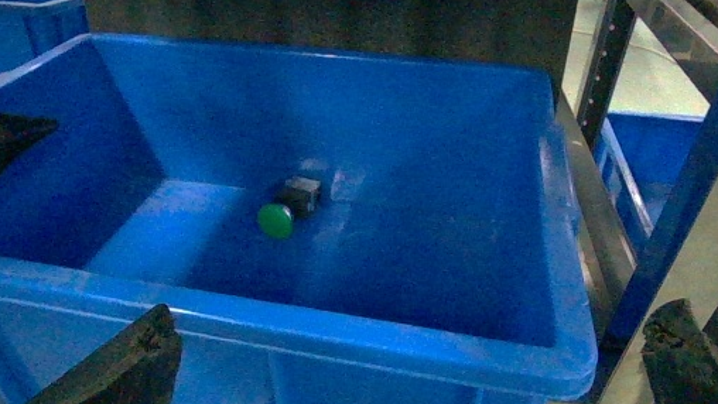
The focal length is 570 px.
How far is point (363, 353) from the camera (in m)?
0.242
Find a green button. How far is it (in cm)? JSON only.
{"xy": [276, 219], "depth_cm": 54.8}
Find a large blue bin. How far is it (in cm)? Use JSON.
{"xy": [380, 353], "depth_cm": 24.1}
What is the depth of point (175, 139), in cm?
62.4
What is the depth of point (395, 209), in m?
0.601
